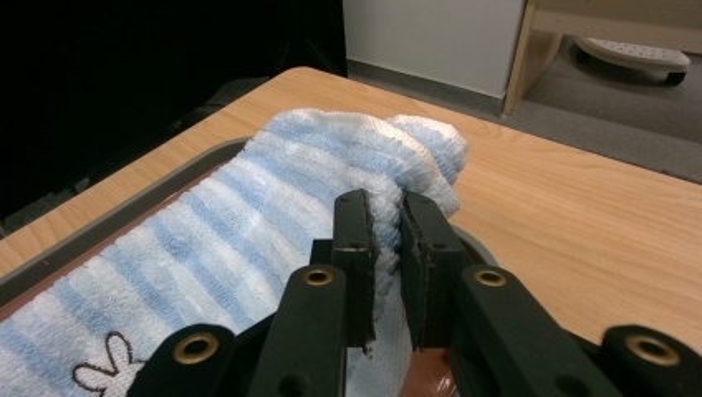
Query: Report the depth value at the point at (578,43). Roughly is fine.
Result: Its depth is about 60 inches.
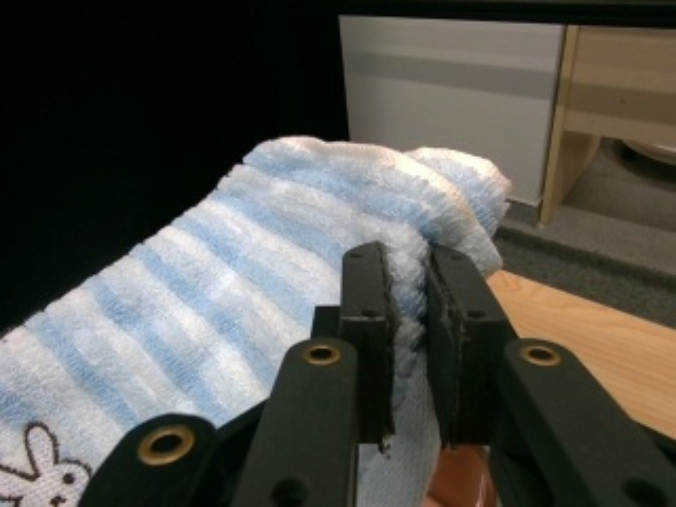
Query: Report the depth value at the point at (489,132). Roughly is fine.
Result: Its depth is about 53 inches.
